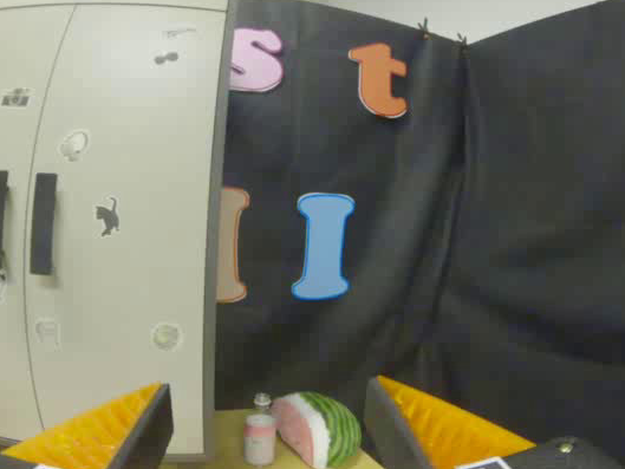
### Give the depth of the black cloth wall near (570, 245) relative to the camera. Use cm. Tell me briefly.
It's roughly 79.2 cm from the lens.

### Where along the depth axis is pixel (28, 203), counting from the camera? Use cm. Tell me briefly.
Somewhere near 43.6 cm.

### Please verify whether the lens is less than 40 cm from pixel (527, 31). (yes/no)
No

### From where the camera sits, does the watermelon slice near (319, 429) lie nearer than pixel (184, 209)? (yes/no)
No

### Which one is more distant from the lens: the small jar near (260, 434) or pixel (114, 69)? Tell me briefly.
The small jar near (260, 434), by depth.

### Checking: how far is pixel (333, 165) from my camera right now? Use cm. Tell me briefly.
101.6 cm from the camera.

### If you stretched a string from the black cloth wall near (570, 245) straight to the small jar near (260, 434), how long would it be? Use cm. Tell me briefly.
Around 88.0 cm.

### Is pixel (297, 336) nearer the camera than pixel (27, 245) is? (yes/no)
No

